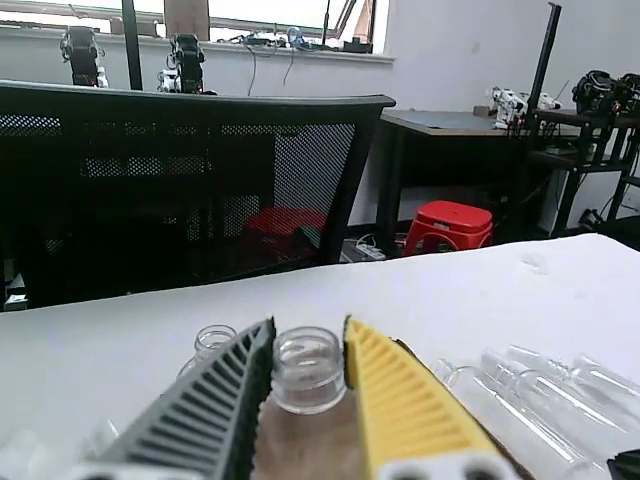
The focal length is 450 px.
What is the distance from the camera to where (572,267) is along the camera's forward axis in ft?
1.603

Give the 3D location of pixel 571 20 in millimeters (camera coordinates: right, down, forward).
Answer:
(1270, -1056, 2217)

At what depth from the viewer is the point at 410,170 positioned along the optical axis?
2.052 meters

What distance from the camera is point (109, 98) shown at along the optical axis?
0.479 metres

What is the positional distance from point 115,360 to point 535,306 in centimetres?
35.1

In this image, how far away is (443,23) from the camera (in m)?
2.155

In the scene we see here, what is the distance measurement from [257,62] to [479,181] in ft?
3.902

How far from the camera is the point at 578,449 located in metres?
0.281

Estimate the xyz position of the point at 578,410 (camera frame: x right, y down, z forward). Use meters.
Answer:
(0.182, 0.119, 0.310)

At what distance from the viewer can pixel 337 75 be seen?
2.080 metres

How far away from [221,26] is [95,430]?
1.876 m

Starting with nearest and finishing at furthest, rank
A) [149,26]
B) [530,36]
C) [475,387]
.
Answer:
[475,387], [149,26], [530,36]

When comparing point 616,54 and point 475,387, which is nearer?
point 475,387

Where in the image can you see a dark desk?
(450, 120)

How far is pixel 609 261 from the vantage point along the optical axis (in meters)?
0.513

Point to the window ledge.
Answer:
(330,56)

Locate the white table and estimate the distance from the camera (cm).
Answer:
[480, 290], 42.3 cm

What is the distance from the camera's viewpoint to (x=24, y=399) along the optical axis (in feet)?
0.906

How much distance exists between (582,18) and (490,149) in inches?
32.34

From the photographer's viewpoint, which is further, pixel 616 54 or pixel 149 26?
pixel 616 54
